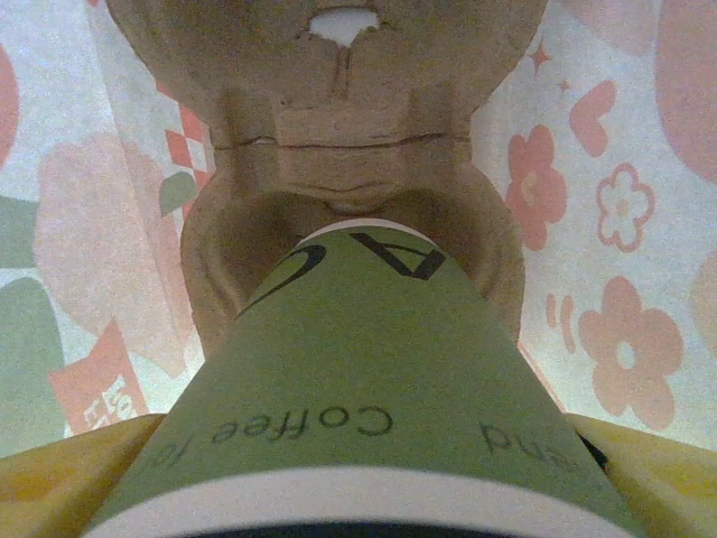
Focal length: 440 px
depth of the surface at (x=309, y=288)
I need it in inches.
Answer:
3.3 in
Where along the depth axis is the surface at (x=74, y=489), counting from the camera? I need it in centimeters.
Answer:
6.3 cm
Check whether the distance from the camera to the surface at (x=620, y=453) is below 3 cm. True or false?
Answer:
false
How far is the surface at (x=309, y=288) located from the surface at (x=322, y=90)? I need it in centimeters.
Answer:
5.6 cm
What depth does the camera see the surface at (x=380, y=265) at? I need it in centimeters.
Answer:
8.8 cm
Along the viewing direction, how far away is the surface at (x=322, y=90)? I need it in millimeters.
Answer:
111 mm
